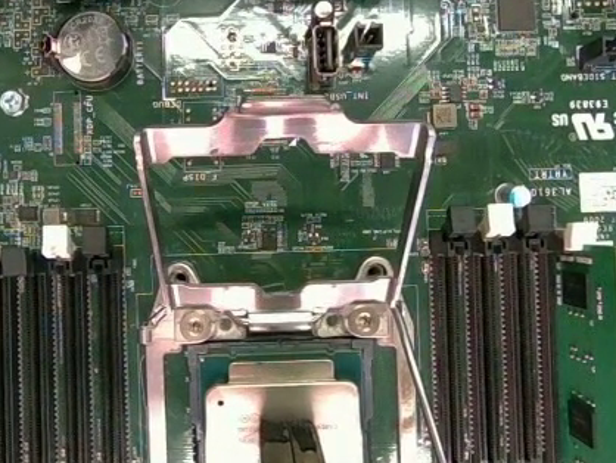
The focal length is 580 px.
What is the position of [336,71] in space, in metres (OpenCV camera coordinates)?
(0.007, -0.043, 0.155)

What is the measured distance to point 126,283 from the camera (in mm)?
163

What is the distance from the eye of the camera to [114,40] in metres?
0.16

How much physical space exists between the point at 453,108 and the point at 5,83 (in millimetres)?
130

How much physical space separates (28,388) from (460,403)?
0.397 feet

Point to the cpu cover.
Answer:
[283, 140]

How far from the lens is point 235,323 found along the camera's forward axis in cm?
16.0

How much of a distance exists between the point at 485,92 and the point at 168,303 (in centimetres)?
10.9

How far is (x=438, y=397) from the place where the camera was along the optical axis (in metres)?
0.17

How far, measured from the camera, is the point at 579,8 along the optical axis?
174mm

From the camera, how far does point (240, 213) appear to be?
6.52 inches

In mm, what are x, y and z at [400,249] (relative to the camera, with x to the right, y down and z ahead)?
(25, 5, 162)

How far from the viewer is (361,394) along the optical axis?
16.4 centimetres

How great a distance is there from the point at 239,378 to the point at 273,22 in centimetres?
10.1

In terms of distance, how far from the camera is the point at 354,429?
162mm
